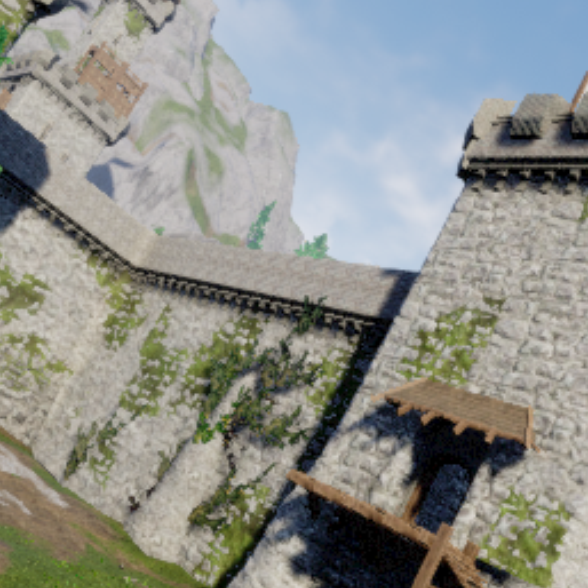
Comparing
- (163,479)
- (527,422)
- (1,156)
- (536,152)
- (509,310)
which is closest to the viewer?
(527,422)

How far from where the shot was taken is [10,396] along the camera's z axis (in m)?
43.9

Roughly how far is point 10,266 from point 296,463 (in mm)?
22626

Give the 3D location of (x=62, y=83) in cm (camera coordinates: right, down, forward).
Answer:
(-2408, -2156, 7956)

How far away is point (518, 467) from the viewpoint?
2169 cm

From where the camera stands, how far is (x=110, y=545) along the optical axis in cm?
2998

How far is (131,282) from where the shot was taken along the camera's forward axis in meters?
48.3

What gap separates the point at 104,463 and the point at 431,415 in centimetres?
2242

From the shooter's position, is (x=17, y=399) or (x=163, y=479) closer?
(x=163, y=479)

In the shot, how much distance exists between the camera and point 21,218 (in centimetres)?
4384

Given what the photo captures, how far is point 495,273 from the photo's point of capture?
26.5 metres

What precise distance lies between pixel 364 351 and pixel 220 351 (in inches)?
373

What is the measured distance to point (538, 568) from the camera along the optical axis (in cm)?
1964

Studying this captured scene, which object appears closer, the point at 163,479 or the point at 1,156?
the point at 163,479

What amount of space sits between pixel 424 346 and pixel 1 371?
28.0 meters

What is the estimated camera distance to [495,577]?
2074 cm

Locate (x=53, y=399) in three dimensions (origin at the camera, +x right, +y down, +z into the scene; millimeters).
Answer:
(-15011, 6836, 45960)

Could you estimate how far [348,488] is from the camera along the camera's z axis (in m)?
25.1

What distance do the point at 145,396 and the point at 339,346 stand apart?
13.0 m

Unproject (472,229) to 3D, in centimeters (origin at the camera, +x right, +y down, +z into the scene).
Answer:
(692, -232, 2835)

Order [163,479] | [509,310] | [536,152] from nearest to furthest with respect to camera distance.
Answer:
[509,310] → [536,152] → [163,479]

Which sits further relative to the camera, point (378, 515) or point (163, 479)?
point (163, 479)

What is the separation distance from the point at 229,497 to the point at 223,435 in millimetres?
3360
